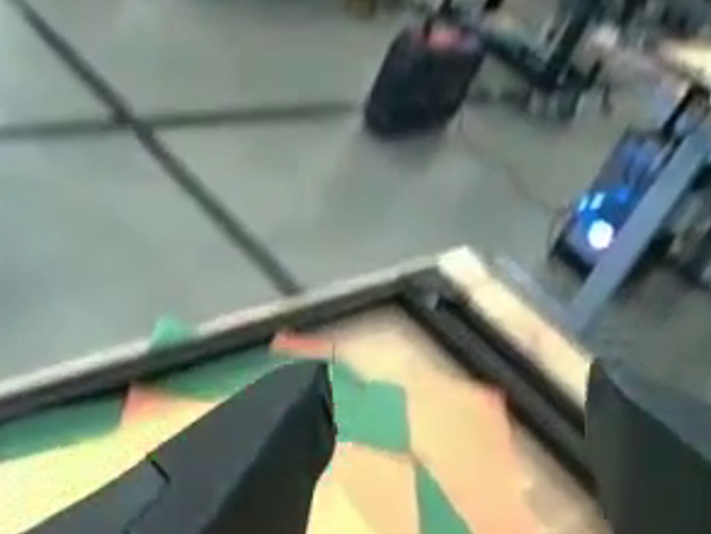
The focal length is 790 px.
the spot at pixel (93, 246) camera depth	7 feet.
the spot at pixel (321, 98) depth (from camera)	11 feet.
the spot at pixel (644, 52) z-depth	7 feet.
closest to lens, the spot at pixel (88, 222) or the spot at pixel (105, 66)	The spot at pixel (88, 222).
